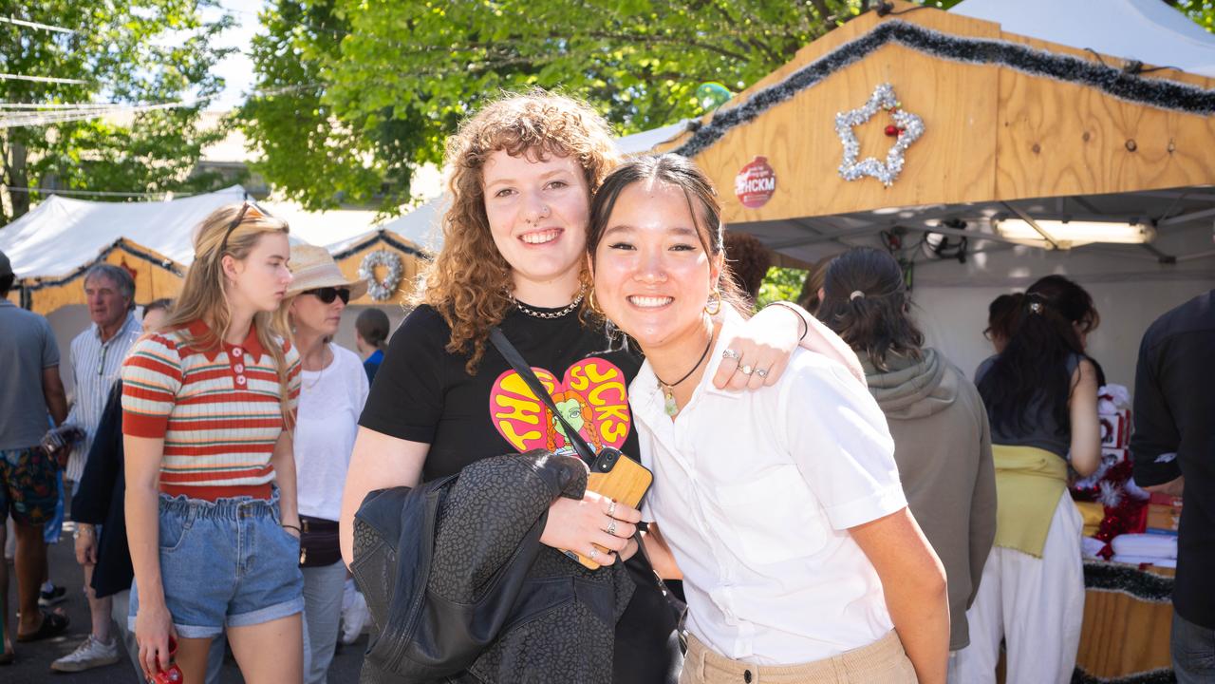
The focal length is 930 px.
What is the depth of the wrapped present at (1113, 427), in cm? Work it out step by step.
Opposite edges: (1122, 408), (1122, 451)
True span ~ 24.3 cm
Span in pixels = 451 - 408 = 43 px
Depth = focal length * true span / span in pixels = 930 * 24.3 / 43 = 525.6 cm
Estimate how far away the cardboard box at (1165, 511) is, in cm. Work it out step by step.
Opposite edges: (1163, 494), (1163, 533)
True span ~ 19.2 cm
Span in pixels = 533 - 494 = 39 px
Depth = focal length * true span / span in pixels = 930 * 19.2 / 39 = 457.8 cm
